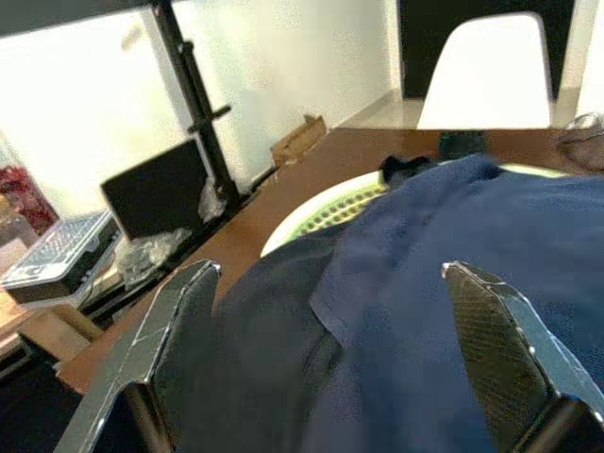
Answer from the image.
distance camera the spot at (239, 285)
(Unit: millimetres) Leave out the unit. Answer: 273
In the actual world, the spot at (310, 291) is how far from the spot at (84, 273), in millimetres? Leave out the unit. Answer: 438
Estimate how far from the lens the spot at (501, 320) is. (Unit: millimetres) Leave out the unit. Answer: 79
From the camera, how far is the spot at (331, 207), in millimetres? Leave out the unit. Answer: 395
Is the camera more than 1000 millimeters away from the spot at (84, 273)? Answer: No
